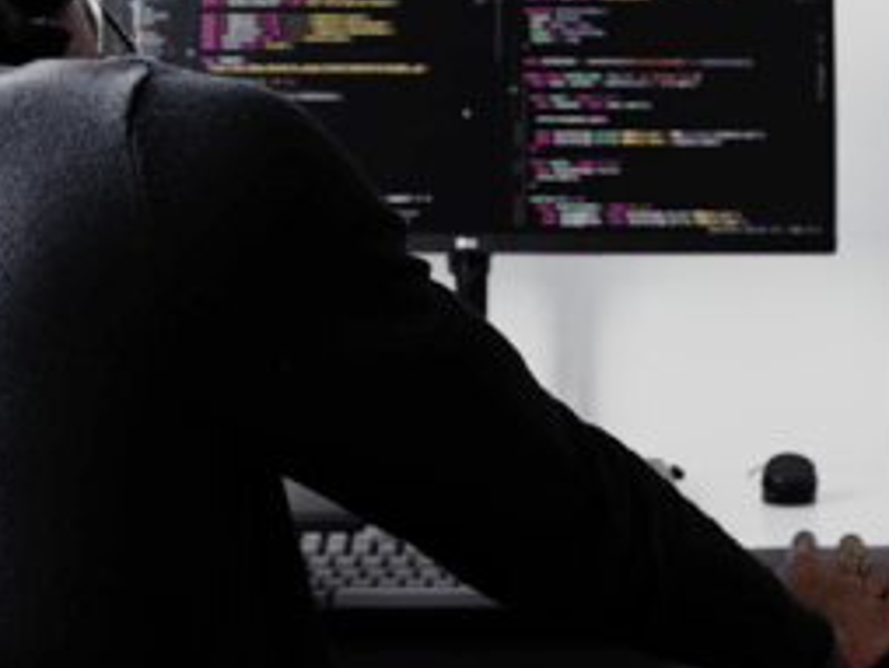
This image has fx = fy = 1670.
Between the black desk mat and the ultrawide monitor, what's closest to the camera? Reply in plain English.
The nearer one is the black desk mat.
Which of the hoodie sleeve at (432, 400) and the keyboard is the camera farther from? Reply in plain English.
That would be the keyboard.
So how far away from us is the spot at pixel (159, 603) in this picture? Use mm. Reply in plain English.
It's roughly 827 millimetres from the lens.
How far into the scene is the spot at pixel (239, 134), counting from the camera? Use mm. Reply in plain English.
It's roughly 845 millimetres from the lens.
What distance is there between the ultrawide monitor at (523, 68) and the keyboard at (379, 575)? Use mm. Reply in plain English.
611 millimetres or so.
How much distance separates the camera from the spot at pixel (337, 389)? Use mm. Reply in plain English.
Roughly 857 millimetres.
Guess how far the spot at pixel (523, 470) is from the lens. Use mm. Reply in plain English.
Maybe 902 millimetres.
